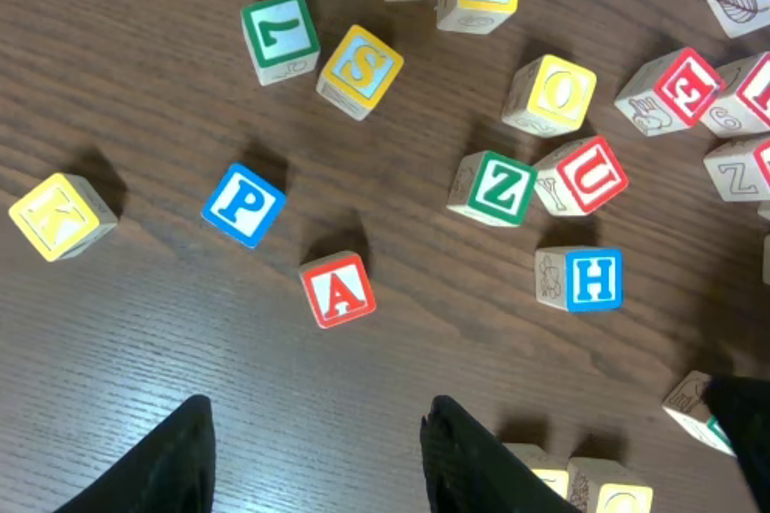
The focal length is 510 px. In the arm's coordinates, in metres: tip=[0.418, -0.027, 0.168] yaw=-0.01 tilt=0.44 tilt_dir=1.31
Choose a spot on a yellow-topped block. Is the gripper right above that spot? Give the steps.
Yellow-topped block: at (61, 214)
Going straight down, the gripper lands at: (274, 300)
Gap right in the image ≈ -0.098 m
Gap up in the image ≈ 0.043 m
Image right, in the arm's axes = (cos(yaw), sin(yaw)) = (cos(-0.01), sin(-0.01)) = (1.000, -0.010)
Image up, in the arm's axes = (-sin(yaw), cos(yaw)) = (0.010, 1.000)
Move = gap right * image right + gap up * image up = -0.098 * (1.000, -0.010) + 0.043 * (0.010, 1.000) = (-0.098, 0.044) m
New position = tip + move = (0.418, -0.027) + (-0.098, 0.044) = (0.320, 0.017) m
Distance to move = sqrt((-0.098)^2 + 0.044^2) = 0.107 m
Lined up (within 0.02 m)? 0.107 >= 0.02, so no
